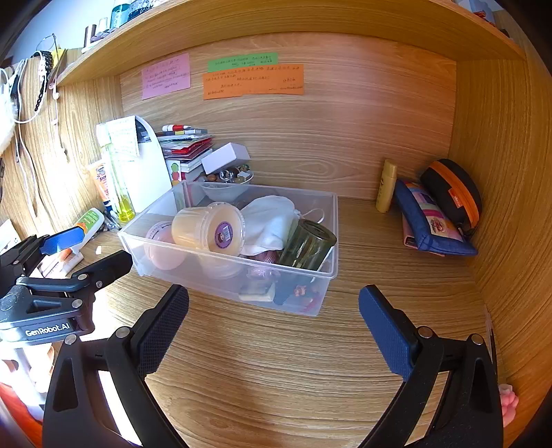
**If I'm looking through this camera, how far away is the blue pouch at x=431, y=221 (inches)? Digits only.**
10

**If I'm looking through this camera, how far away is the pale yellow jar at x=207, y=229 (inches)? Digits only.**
8

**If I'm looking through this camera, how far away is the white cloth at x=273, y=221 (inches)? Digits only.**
9

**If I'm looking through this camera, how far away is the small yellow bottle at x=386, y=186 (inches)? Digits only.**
14

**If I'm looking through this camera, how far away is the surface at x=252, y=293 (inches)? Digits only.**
8

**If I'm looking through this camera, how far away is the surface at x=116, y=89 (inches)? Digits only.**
14

